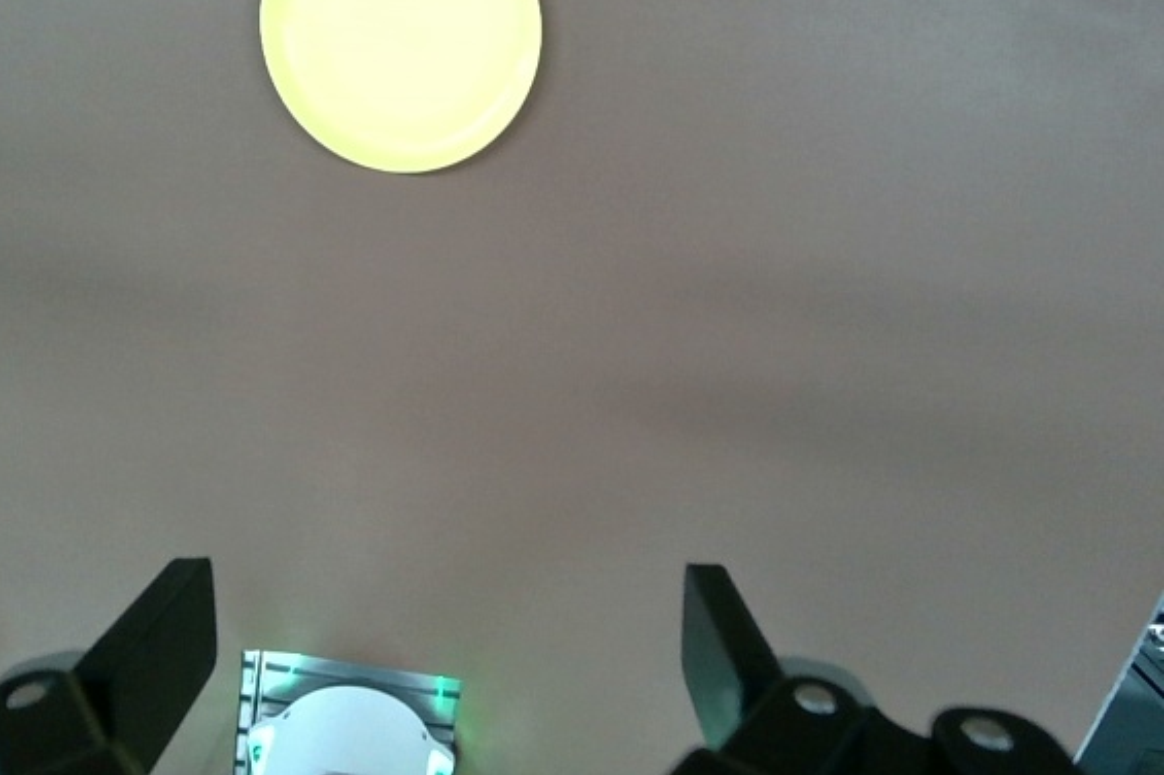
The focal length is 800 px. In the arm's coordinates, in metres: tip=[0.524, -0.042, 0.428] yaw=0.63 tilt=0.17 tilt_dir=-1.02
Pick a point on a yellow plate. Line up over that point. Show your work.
Yellow plate: at (402, 11)
Going straight down, the gripper lands at: (496, 206)
Offset right in the picture ≈ -0.061 m
Offset up in the picture ≈ 0.135 m
Picture right, in the arm's axes = (cos(yaw), sin(yaw)) = (cos(0.63), sin(0.63)) = (0.808, 0.589)
Picture up, in the arm's axes = (-sin(yaw), cos(yaw)) = (-0.589, 0.808)
Move = offset right · picture right + offset up · picture up = -0.061 · (0.808, 0.589) + 0.135 · (-0.589, 0.808) = (-0.129, 0.073) m
Target = tip + move = (0.524, -0.042) + (-0.129, 0.073) = (0.395, 0.031) m
Length of the move = √((-0.129)² + 0.073²) = 0.148 m
Lined up before the move (within 0.02 m)? 0.148 ≥ 0.02, so no
